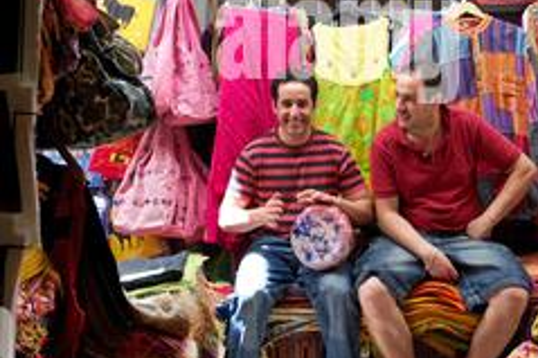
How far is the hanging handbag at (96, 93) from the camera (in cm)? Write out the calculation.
Edges: (97, 25), (97, 145)
True span ≈ 25.8 cm
Span in pixels = 145 − 25 = 120 px
Focal length ≈ 1190 px
Distance = focal length × true span / span in pixels = 1190 × 25.8 / 120 = 255.8 cm
